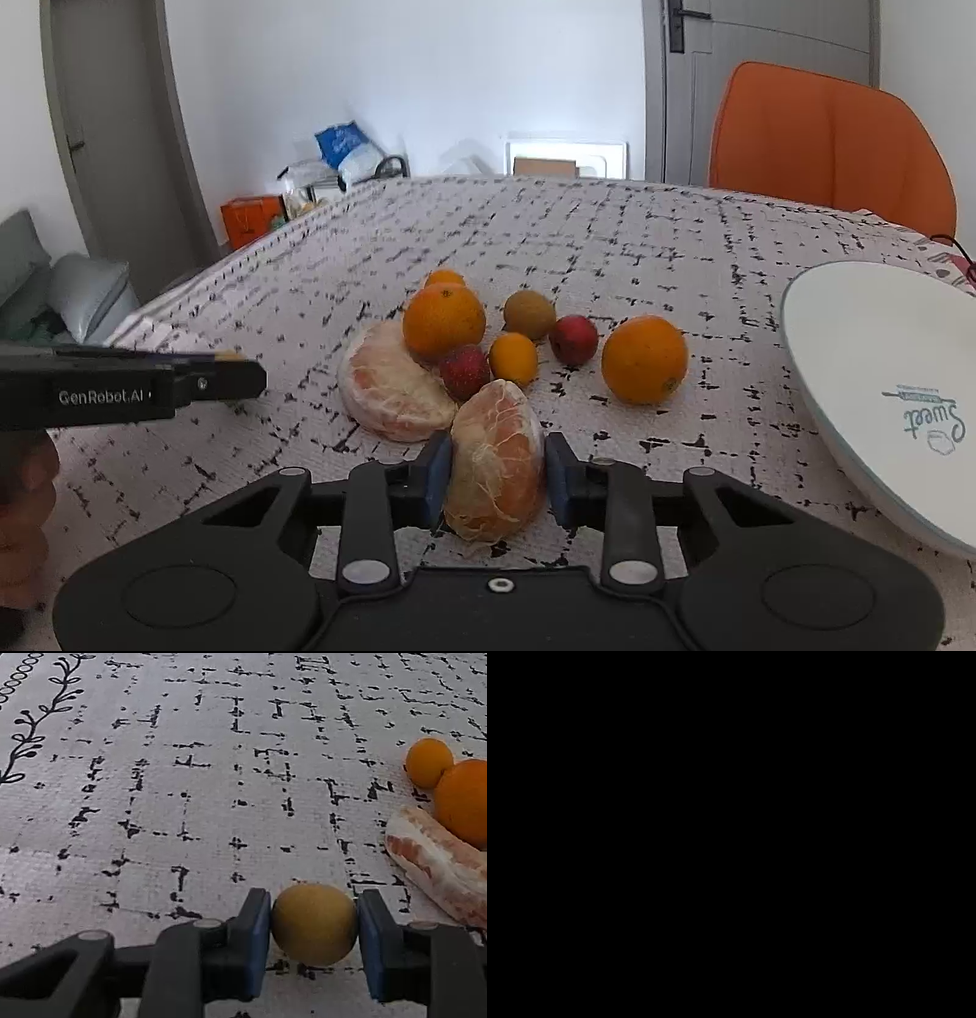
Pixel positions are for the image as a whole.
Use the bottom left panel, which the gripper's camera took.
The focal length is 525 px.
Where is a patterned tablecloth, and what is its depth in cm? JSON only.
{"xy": [182, 745], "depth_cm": 25.3}
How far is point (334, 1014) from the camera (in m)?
0.15
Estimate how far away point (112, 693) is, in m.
0.29
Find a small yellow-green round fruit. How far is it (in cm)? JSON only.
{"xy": [314, 931], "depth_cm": 13.4}
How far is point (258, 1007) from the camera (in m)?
0.15
